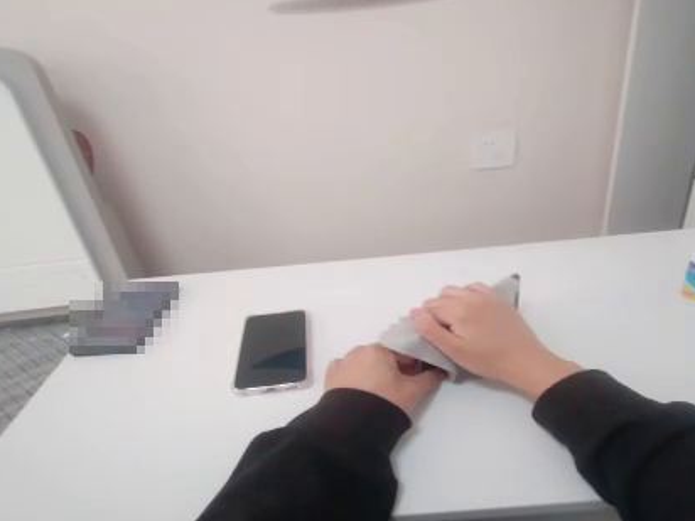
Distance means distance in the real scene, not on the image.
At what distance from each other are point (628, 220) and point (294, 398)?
87.5 centimetres

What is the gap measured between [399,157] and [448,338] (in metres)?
0.70

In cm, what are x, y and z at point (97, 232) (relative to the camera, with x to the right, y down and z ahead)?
(-43.0, -6.5, 93.1)

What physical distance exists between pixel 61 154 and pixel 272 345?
581 mm

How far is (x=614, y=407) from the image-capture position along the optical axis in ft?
1.22

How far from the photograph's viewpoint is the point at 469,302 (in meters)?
0.46

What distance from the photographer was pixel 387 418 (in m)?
0.41

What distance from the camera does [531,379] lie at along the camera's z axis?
427mm

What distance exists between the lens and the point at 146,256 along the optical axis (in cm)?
110.0

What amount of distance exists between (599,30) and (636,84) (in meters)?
0.15

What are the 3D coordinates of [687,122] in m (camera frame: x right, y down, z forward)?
(0.570, -0.306, 0.876)

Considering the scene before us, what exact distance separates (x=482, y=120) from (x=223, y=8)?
519 millimetres

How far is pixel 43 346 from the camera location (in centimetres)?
94.5

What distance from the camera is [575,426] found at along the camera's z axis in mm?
369

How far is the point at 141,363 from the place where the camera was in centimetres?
57.0

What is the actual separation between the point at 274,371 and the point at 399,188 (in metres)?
0.68

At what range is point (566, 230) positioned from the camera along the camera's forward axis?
46.03 inches

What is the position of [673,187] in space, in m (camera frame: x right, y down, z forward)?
(0.586, -0.173, 0.947)
